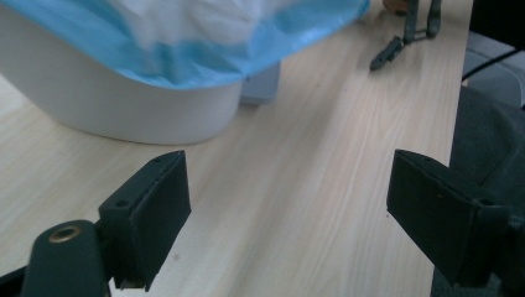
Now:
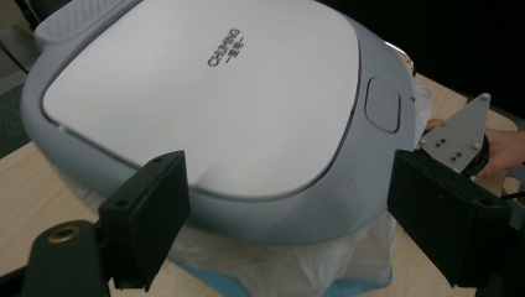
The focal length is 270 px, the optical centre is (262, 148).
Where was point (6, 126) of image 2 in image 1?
out of view
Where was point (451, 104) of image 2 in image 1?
out of view
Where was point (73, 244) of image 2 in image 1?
on the gripper
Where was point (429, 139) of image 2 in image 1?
out of view
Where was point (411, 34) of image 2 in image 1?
out of view
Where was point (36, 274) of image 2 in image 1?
on the gripper
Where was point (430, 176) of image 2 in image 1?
on the gripper
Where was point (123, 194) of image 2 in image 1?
on the gripper
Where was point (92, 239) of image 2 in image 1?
on the gripper
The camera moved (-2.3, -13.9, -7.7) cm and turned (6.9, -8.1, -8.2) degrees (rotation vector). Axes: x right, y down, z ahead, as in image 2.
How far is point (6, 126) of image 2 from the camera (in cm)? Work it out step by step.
Match in image 1: out of view, so can't triangulate
Estimated depth ≈ 113.6 cm
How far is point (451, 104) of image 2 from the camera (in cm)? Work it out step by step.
Match in image 1: out of view, so can't triangulate
Estimated depth ≈ 53.4 cm
